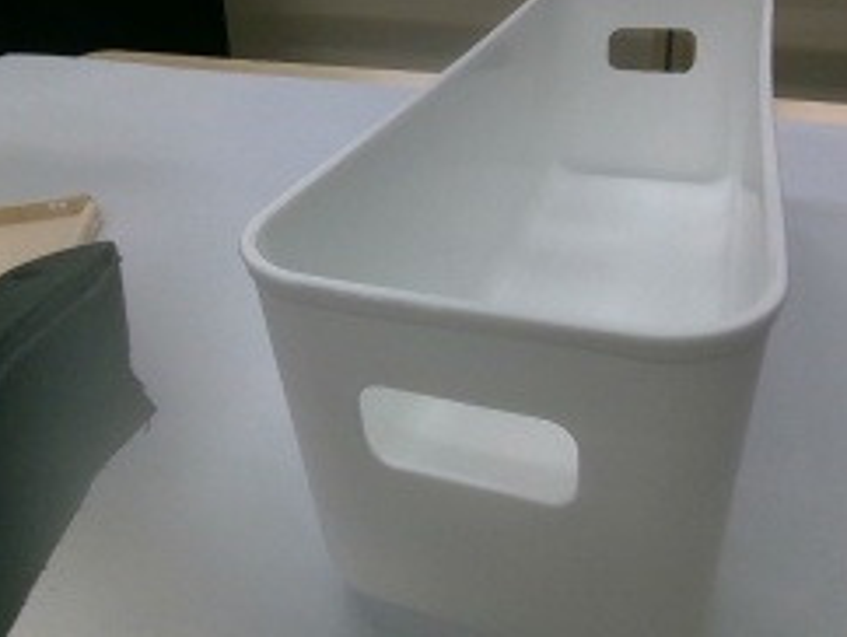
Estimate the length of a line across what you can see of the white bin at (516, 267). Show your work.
Physical span ≈ 8.7 cm
Edges: (264, 309), (775, 309)
Span in the image = 775 - 264 = 511 px
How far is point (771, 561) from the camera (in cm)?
18.9
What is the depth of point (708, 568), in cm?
14.2
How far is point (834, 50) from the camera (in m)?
1.42
